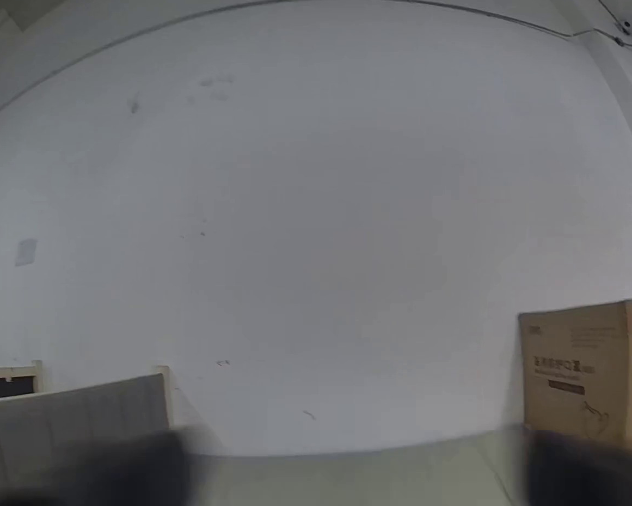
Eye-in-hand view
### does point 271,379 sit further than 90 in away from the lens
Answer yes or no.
no

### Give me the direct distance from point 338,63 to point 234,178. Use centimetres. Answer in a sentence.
Point 338,63 and point 234,178 sit about 86.1 cm from each other.

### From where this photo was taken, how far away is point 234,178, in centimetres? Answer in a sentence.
Measured from the camera, point 234,178 is 136.8 cm away.

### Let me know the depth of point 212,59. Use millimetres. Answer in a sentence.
The estimated depth of point 212,59 from the camera is 1615 mm.

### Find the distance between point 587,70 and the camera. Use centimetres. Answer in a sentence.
The camera sees point 587,70 at a depth of 147.8 cm.

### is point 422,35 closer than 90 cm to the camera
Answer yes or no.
no

